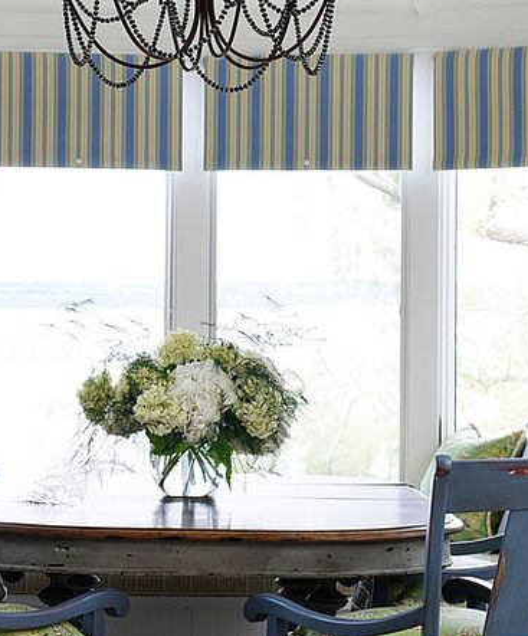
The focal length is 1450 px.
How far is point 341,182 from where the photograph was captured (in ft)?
18.4

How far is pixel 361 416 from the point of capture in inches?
220

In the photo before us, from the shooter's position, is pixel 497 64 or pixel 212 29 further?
pixel 497 64

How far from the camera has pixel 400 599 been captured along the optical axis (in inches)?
162

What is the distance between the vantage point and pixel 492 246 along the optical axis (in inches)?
219

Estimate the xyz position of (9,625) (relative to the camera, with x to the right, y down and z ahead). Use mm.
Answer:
(-546, 658, 3092)

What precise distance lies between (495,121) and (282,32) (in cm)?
204

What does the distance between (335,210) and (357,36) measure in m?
0.67

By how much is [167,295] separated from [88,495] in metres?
1.77

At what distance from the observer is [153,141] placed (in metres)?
5.47

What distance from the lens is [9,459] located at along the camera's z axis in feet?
18.0

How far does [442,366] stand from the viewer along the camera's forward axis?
5543 mm

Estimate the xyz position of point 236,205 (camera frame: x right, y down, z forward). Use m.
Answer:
(-0.11, -0.44, 5.59)

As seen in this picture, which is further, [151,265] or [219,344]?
[151,265]

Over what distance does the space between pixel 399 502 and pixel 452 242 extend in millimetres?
1920

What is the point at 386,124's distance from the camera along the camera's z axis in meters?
5.51

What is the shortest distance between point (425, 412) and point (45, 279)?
1.53 m

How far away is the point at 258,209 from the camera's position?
560 cm

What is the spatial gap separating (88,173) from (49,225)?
0.25 metres

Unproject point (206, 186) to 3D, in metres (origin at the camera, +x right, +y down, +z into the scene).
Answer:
(-0.22, -0.51, 5.55)

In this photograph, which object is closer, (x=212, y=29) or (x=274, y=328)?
(x=212, y=29)
